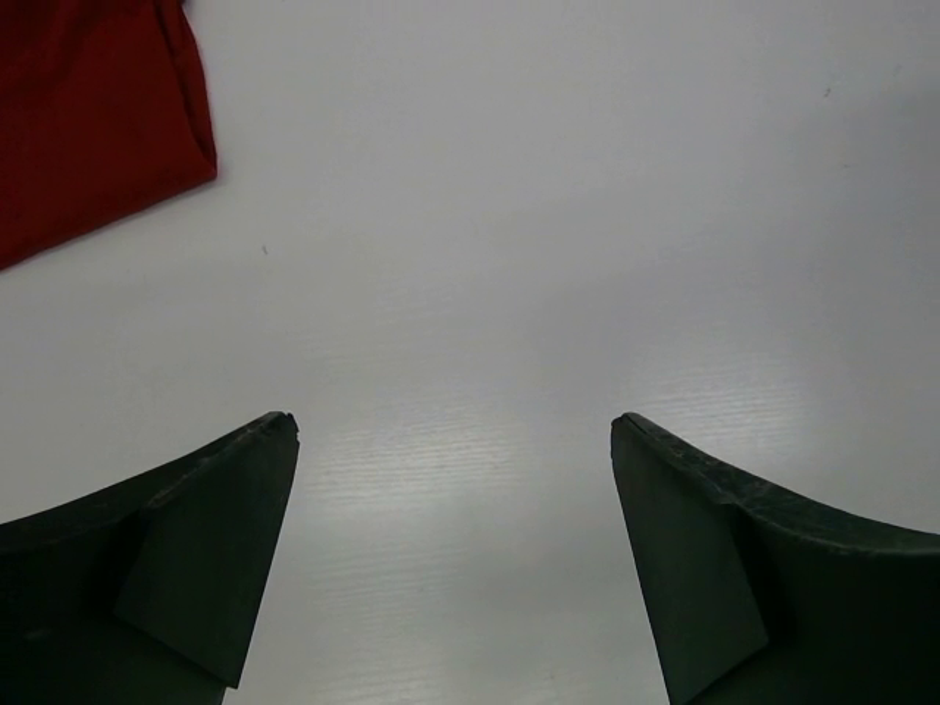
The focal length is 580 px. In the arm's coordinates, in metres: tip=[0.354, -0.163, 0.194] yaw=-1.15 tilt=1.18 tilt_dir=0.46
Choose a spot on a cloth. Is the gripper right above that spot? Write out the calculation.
Cloth: at (106, 125)
Spot straight below the gripper: (493, 479)
Offset right in the image ≈ -0.247 m
Offset up in the image ≈ 0.227 m
Image right, in the arm's axes = (cos(yaw), sin(yaw)) = (cos(-1.15), sin(-1.15)) = (0.408, -0.913)
Image up, in the arm's axes = (-sin(yaw), cos(yaw)) = (0.913, 0.408)
Move = offset right × image right + offset up × image up = -0.247 × (0.408, -0.913) + 0.227 × (0.913, 0.408) = (0.106, 0.318) m
New position = tip + move = (0.354, -0.163) + (0.106, 0.318) = (0.460, 0.155) m
Length of the move = √(0.106² + 0.318²) = 0.335 m
Lined up (within 0.02 m)? 0.335 ≥ 0.02, so no
